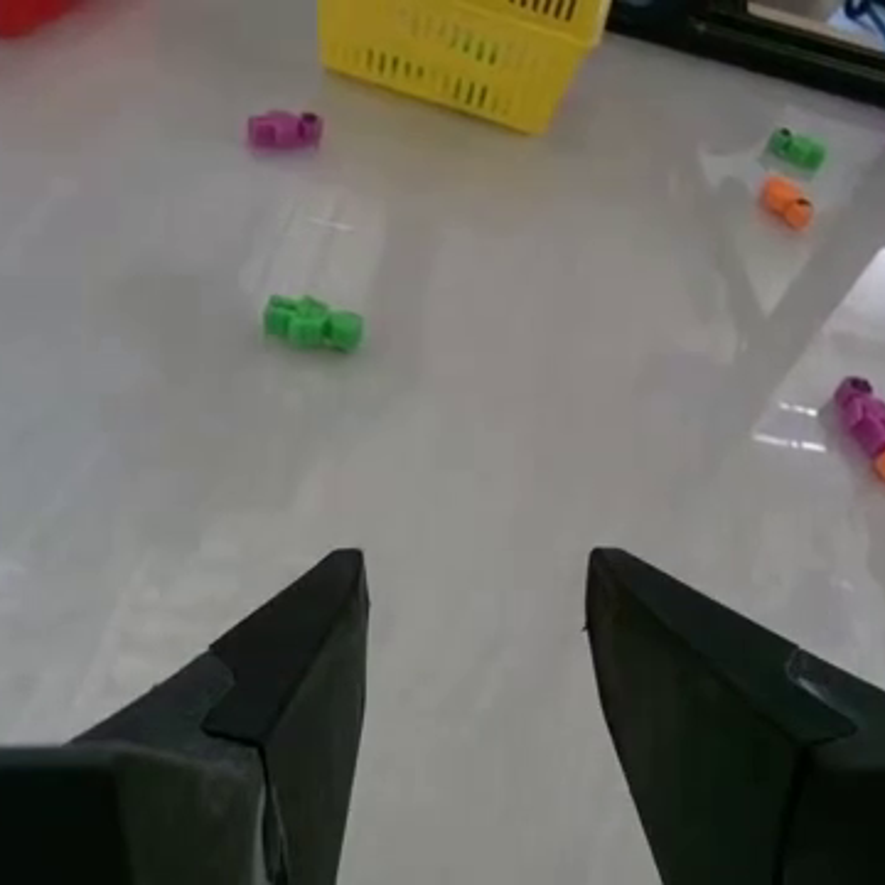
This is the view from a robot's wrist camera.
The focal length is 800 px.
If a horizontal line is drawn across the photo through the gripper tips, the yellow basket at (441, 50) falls above it.
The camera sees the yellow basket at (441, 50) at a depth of 39.9cm.
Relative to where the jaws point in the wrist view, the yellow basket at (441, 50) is 10.8cm up.
